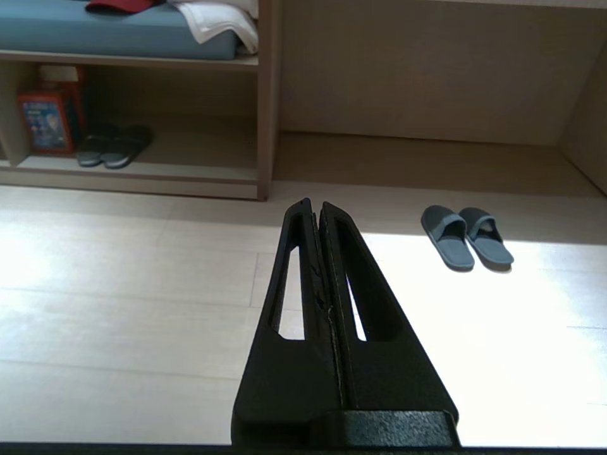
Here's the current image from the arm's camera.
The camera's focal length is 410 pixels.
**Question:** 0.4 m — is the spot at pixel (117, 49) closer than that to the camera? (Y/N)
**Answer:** N

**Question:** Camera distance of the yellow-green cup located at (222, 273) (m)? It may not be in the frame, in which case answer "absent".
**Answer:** absent

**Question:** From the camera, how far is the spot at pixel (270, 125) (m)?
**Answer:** 1.201

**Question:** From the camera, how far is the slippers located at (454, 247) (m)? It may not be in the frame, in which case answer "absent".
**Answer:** 1.178

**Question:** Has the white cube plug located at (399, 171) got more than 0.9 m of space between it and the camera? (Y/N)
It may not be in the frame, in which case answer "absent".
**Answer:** absent

